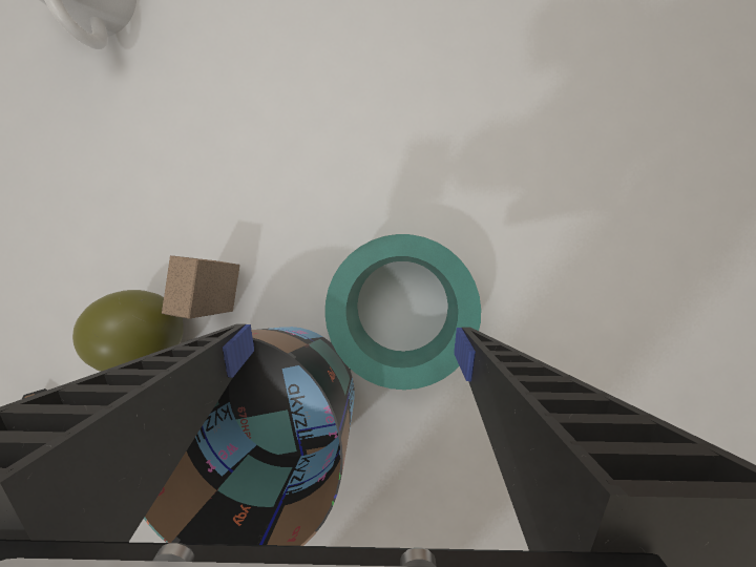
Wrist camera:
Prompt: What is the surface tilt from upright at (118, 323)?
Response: 54 deg

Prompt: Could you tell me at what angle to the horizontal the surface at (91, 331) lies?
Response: 10 deg

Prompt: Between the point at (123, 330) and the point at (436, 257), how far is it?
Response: 22 centimetres

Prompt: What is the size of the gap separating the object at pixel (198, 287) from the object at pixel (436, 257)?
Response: 9 centimetres

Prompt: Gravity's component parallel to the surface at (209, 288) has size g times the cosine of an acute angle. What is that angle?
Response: 0 deg

